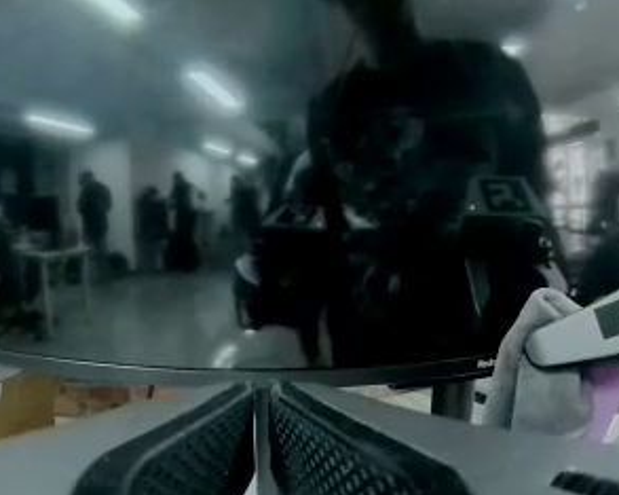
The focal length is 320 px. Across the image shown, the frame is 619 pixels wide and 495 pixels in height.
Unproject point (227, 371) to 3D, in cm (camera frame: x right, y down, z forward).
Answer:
(-5.5, 8.6, 20.7)

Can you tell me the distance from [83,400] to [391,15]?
1323 millimetres

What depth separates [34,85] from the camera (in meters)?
0.173

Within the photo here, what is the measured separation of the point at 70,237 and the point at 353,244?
199 millimetres

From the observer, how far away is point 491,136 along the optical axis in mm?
202

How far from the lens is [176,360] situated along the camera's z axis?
0.670 ft

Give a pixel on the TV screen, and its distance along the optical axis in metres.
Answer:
[220, 72], 0.187 metres

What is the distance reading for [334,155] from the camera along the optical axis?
0.197m

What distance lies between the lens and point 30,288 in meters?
0.193

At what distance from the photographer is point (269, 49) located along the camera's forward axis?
0.188 metres

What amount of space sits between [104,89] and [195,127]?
0.253ft

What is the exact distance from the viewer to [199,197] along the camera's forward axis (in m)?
0.195

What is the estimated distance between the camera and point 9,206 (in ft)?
0.597

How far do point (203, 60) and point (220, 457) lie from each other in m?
0.219

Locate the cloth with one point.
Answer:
[546, 405]

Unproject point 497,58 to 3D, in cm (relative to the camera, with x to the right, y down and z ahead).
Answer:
(13.9, -13.2, 19.5)
